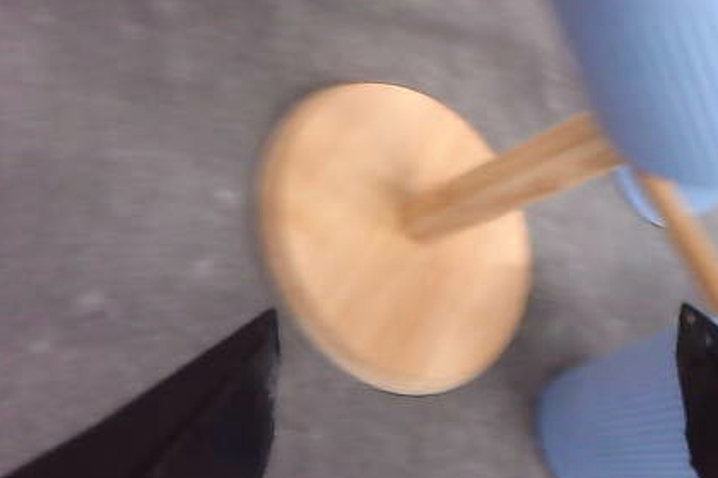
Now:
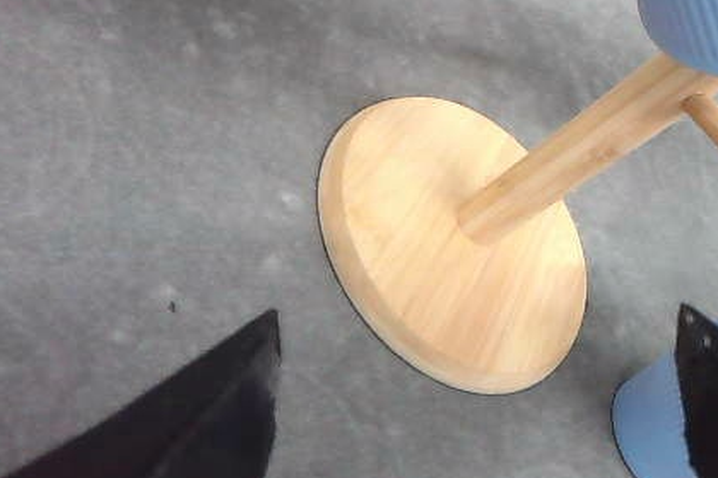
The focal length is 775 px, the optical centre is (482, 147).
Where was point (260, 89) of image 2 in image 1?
[204, 74]
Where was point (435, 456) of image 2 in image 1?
[355, 460]
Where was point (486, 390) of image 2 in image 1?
[413, 391]
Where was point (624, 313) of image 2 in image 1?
[564, 307]
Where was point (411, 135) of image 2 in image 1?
[361, 126]
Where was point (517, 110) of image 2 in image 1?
[478, 89]
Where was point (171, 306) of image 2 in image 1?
[97, 314]
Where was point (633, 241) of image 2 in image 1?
[581, 228]
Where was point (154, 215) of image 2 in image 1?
[81, 219]
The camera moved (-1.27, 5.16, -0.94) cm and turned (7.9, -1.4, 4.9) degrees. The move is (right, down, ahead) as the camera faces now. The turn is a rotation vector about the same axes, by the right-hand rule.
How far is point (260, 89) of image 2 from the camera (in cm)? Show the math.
Same point in image 1: (204, 74)
Lens distortion: small
With the camera's turn undone = (204, 74) rotated by (-7.9, 1.4, -4.9) degrees = (225, 204)
Parallax in y = 204 - 89 = 115 px
Pixels from centre = 204 - 147 = 57 px
Depth = (focal length × move down - pixels from centre × move ahead) / parallax = (775 × 5.16 - 57 × (-0.94)) / 115 = (3999 - (-53.58)) / 115 = 4052.58 / 115 = 35.2 cm
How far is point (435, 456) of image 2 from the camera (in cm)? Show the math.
Same point in image 1: (355, 460)
Lens distortion: small
With the camera's turn undone = (355, 460) rotated by (-7.9, 1.4, -4.9) degrees = (400, 601)
Parallax in y = 601 - 456 = 145 px
Pixels from centre = 601 - 147 = 454 px
Depth = (focal length × move down - pixels from centre × move ahead) / parallax = (775 × 5.16 - 454 × (-0.94)) / 145 = (3999 - (-426.76)) / 145 = 4425.76 / 145 = 30.5 cm
